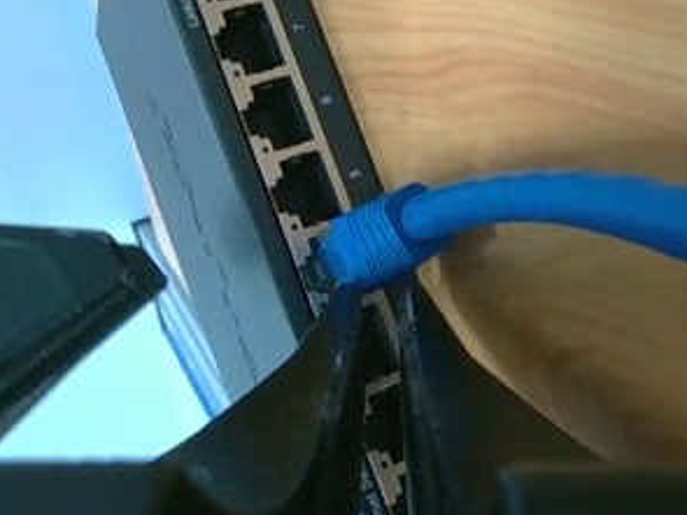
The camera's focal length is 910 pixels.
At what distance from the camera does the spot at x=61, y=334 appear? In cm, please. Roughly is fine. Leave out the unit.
18
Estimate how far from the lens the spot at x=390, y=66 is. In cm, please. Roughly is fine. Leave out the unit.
14
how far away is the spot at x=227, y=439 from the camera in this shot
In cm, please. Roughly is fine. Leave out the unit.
9
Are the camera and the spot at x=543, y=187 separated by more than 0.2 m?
no
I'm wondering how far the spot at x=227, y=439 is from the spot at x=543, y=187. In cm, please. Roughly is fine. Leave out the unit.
4
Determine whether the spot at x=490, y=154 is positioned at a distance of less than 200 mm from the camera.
yes
